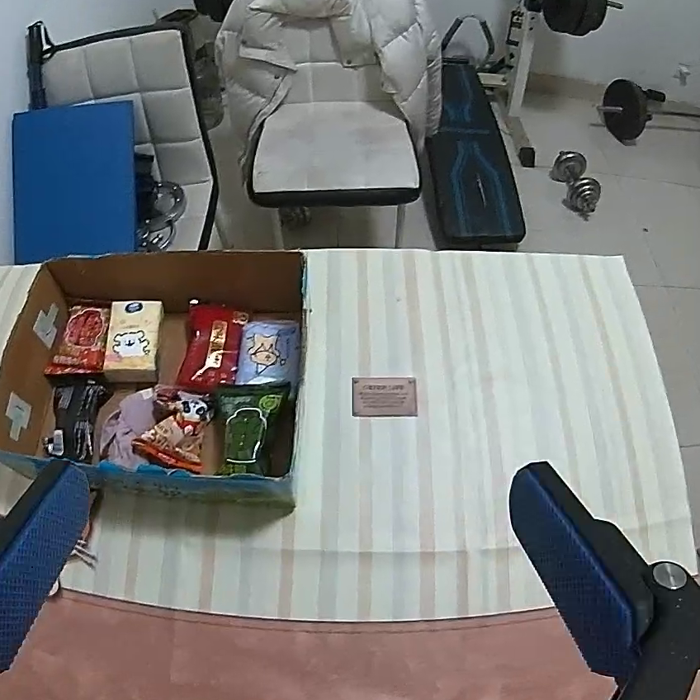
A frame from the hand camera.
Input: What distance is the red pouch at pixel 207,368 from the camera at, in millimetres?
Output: 559 millimetres or so.
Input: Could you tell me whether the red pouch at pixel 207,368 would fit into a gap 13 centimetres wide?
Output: yes
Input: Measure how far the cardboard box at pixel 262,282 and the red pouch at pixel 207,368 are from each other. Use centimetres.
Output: Around 11.6 centimetres.
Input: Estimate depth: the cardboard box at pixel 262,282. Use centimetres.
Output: About 58.5 centimetres.
